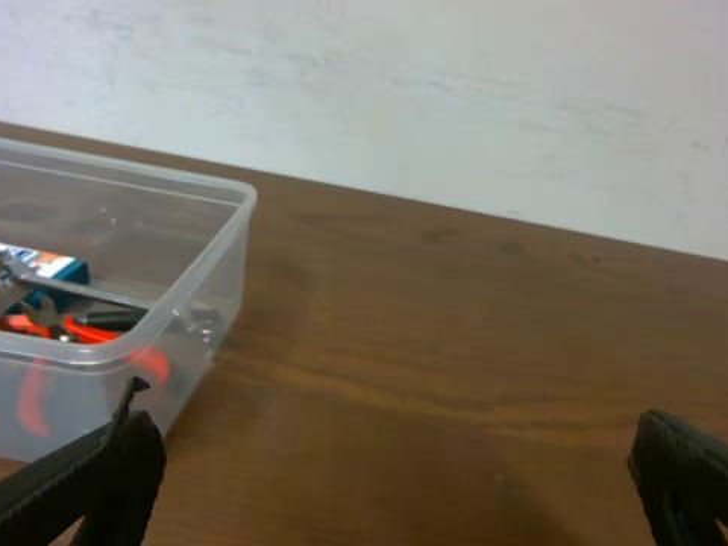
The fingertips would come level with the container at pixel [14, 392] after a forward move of 4 inches.
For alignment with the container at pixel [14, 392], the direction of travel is left.
